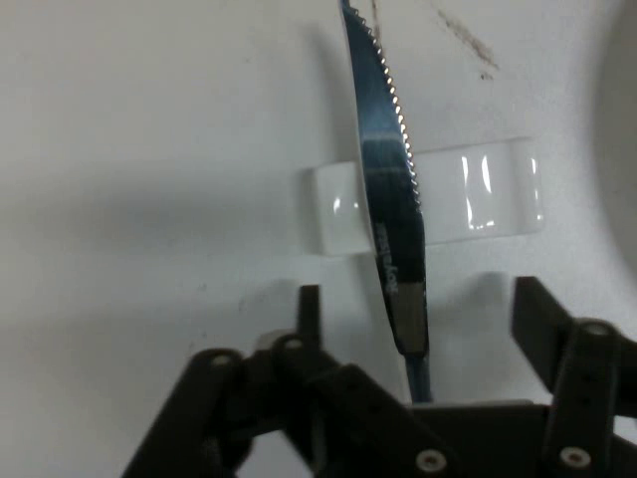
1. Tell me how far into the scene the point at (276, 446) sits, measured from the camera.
221 millimeters.
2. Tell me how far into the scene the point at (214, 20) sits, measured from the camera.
217 millimeters.
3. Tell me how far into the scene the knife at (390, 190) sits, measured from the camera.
193 millimeters.
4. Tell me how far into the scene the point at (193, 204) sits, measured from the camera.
220 millimeters.
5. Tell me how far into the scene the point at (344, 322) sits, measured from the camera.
217 millimeters.
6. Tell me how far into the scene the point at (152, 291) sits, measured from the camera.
222 millimeters.
